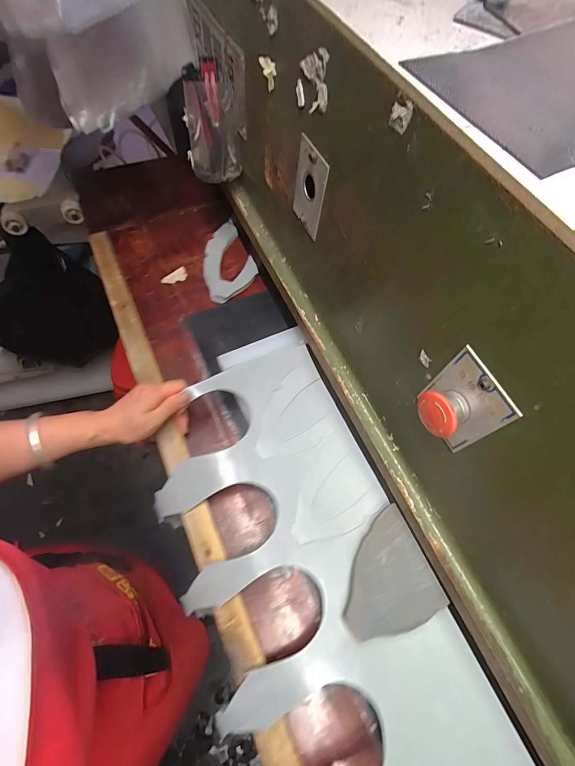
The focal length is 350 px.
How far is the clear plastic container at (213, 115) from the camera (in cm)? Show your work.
Edge pixels: (202, 61), (222, 183)
True size ≈ 17.9 cm
Size in the image = √((222 - 202)² + (183 - 61)²) = 124 px
Depth = focal length × true size / size in the image = 350 × 17.9 / 124 = 50.5 cm
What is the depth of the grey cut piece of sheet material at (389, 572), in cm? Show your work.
Edge pixels: (372, 521), (427, 621)
True size ≈ 12.5 cm
Size in the image = √((427 - 372)² + (621 - 521)²) = 114 px
Depth = focal length × true size / size in the image = 350 × 12.5 / 114 = 38.4 cm
